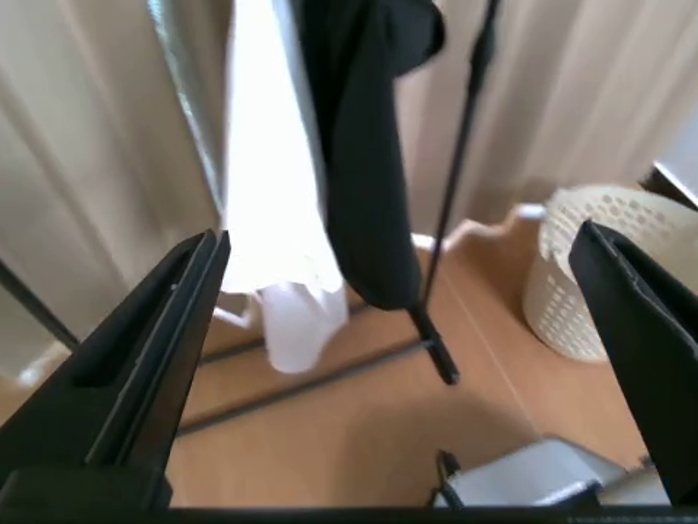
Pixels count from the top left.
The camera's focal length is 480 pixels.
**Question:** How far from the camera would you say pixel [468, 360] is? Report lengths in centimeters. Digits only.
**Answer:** 129

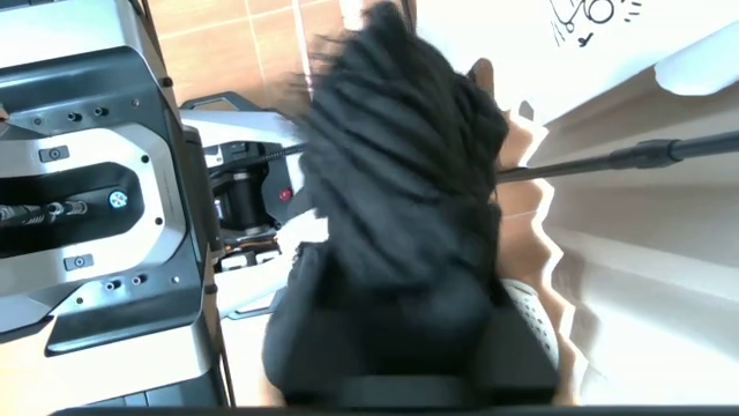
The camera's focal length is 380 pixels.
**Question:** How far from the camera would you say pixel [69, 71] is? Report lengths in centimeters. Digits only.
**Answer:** 36

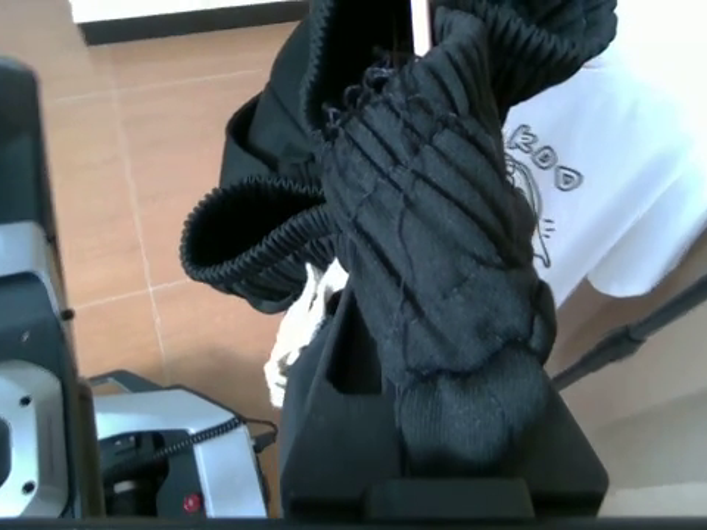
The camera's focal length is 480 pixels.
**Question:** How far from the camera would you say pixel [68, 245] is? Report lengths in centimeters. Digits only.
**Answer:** 138

